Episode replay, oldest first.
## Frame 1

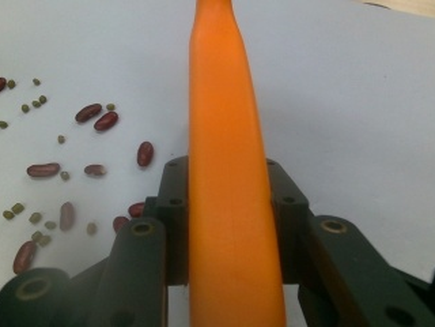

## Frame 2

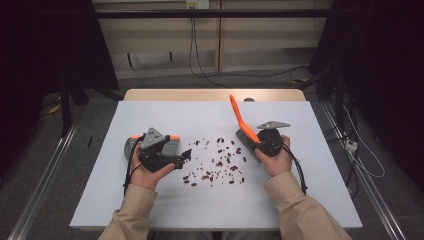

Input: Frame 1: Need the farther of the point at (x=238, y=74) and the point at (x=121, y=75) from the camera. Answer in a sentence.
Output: Comparing the point at (x=121, y=75) and the point at (x=238, y=74), the more distant object is the point at (x=121, y=75).
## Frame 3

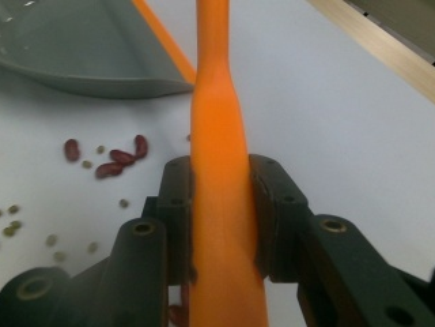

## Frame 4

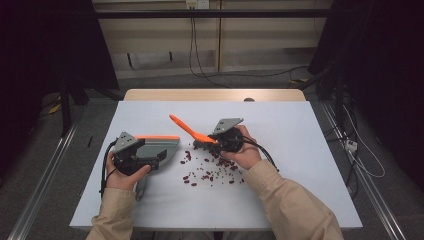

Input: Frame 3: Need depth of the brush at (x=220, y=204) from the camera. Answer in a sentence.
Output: The estimated depth of the brush at (x=220, y=204) from the camera is 0.086 metres.
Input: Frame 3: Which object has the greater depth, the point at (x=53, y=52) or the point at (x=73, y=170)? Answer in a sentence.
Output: Out of the point at (x=53, y=52) and the point at (x=73, y=170), the one further from the camera is the point at (x=53, y=52).
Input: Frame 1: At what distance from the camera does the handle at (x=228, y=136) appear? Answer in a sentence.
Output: The z-distance from the camera to the handle at (x=228, y=136) is 0.087 metres.
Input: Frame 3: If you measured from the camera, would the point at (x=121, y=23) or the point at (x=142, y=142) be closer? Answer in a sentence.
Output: Of the point at (x=121, y=23) and the point at (x=142, y=142), nearest the camera position is the point at (x=142, y=142).
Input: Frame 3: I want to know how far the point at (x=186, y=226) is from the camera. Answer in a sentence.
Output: Along the camera's viewing axis, the point at (x=186, y=226) is 0.074 metres out.
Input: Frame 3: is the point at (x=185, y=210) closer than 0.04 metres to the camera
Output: no
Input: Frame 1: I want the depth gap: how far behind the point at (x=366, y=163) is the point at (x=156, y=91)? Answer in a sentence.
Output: Compared with the point at (x=366, y=163), the point at (x=156, y=91) is farther from the lens by 0.026 metres.
